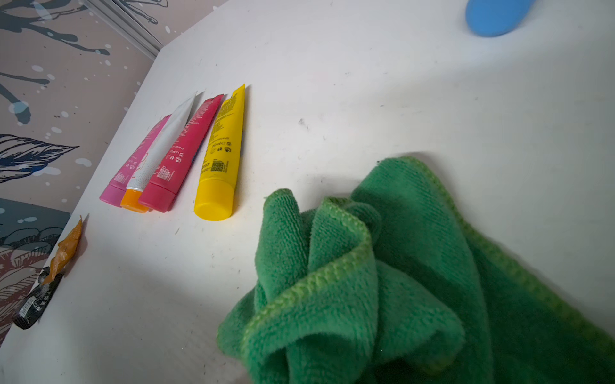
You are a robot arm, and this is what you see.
What distance separates the spot at pixel <83, 79> from the camera? I need it in inches. Leave out the unit.
Answer: 19.7
What distance separates the spot at pixel <330, 186> from the camera? I need it in inches. Leave out the unit.
Answer: 4.9
What distance separates the spot at pixel <219, 49> from the camera? I need it in inches. Leave out the unit.
Answer: 11.3
What distance separates the spot at pixel <404, 172> from the camera? I need it in inches. Leave out the unit.
Answer: 3.8
What distance separates the spot at pixel <470, 185> from the camera? I need it in inches. Leave out the unit.
Answer: 3.5
What distance separates the spot at pixel <55, 225> from the camera? I need it in inches. Leave out the unit.
Answer: 18.8
Is it more than 8 in from the camera to the spot at pixel <281, 154>?
Answer: no
